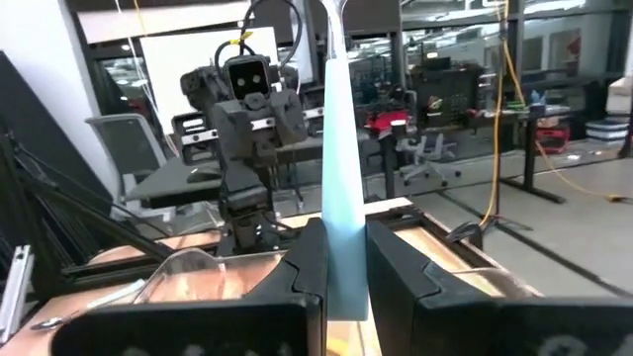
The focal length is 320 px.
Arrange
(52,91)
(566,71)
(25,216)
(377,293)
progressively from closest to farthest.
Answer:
1. (377,293)
2. (25,216)
3. (52,91)
4. (566,71)

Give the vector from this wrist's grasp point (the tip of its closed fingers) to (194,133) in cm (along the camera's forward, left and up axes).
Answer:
(25.3, 15.7, 6.8)

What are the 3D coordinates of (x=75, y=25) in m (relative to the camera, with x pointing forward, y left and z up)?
(2.857, 2.238, 1.378)

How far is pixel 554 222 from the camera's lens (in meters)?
2.40

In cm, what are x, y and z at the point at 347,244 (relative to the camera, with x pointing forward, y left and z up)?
(9.7, -0.8, -2.0)

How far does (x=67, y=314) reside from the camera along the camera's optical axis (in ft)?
1.73

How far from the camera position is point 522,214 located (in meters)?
2.60

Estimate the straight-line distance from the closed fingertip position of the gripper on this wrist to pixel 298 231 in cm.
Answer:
60.9

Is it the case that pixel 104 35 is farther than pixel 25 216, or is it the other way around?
pixel 104 35

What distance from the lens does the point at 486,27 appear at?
3.67 metres

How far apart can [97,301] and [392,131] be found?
2.18 metres

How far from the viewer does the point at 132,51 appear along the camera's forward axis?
3.00m

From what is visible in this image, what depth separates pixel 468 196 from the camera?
3.07 meters

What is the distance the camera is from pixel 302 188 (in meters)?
3.67

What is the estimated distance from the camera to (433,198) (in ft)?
10.25

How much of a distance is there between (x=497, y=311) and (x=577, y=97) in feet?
17.83

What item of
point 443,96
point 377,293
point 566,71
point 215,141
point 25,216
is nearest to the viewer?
point 377,293

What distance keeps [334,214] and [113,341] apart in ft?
0.24

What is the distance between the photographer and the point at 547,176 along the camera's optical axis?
10.849 ft

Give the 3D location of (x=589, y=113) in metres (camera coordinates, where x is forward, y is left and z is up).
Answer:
(4.274, -3.611, 0.869)

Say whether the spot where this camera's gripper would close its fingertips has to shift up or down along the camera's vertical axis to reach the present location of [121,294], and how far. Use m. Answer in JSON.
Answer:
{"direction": "down", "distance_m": 0.189}

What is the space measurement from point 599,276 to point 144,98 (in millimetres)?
3858

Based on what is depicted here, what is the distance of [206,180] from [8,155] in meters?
0.53

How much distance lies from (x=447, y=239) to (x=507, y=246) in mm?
1916

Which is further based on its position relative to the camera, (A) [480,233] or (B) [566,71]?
(B) [566,71]

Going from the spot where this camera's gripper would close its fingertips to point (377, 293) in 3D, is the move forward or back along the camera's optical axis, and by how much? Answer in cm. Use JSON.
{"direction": "back", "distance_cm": 2.4}
